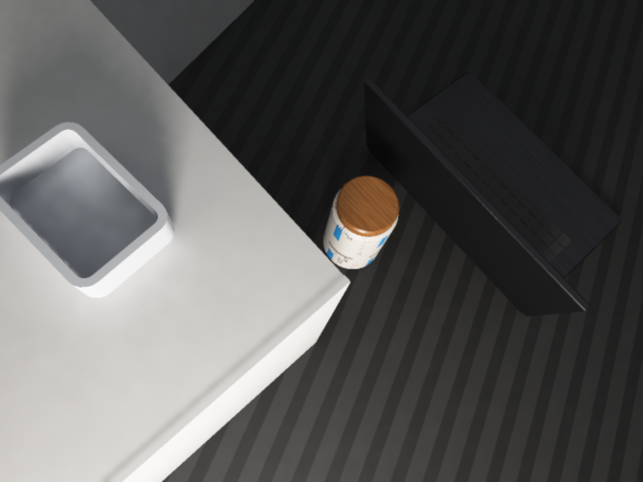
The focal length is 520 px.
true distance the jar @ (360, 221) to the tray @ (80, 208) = 293 millimetres
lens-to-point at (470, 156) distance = 759 millimetres
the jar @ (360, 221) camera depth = 574 millimetres
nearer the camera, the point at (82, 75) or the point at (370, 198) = The point at (82, 75)
